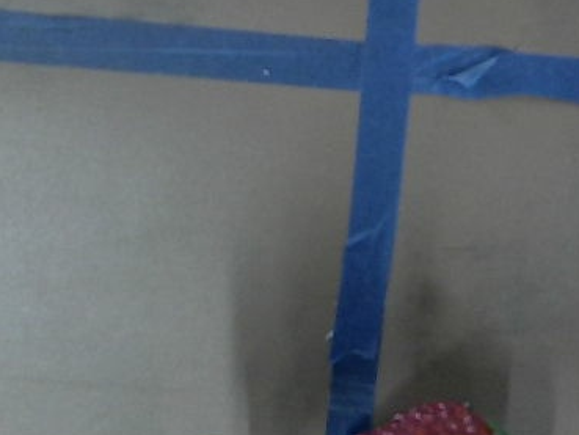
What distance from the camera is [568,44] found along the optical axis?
0.141m

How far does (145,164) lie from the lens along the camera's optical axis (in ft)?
0.493

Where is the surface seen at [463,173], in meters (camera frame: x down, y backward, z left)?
(-0.009, -0.148, -0.036)

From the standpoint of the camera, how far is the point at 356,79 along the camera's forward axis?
0.144 m

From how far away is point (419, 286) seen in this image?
0.154m

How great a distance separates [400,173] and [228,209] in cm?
3.6

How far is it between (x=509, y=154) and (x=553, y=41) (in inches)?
0.95

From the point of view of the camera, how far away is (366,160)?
0.486 ft

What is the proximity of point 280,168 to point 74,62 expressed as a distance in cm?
4.5

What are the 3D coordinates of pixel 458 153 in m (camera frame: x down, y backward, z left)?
(-0.013, -0.147, -0.035)

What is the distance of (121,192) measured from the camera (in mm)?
152

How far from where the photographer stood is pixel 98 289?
0.156 metres

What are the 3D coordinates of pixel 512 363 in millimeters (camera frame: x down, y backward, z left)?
(32, -157, -49)

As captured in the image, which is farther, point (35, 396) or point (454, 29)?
point (35, 396)

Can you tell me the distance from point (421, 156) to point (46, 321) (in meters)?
0.086

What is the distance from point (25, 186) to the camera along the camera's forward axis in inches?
5.99

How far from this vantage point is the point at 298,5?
0.142m

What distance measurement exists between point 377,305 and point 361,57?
0.171ft

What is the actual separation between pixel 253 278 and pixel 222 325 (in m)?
0.012
